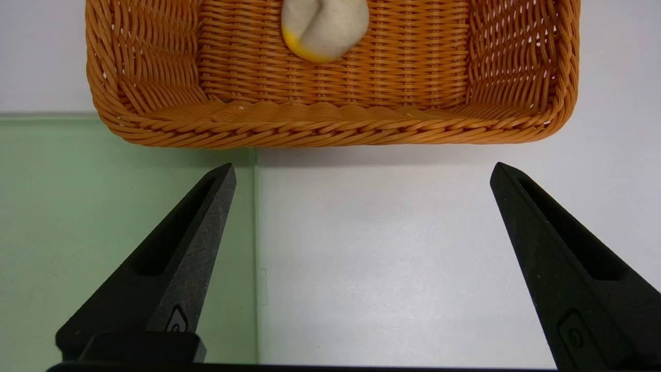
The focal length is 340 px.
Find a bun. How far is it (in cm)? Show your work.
Pixel: (325, 26)
Edges: (282, 31), (366, 31)
Size in pixels = 366 - 282 = 84 px
True size ≈ 6.4 cm
Distance from the camera = focal length * true size / size in pixels = 340 * 6.4 / 84 = 25.9 cm
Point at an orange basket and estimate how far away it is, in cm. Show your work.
Pixel: (330, 126)
Edges: (87, 74), (579, 74)
Size in pixels = 579 - 87 = 492 px
True size ≈ 29.3 cm
Distance from the camera = focal length * true size / size in pixels = 340 * 29.3 / 492 = 20.2 cm
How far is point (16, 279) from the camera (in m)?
0.269
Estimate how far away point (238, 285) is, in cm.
28.0
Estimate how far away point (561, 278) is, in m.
0.077
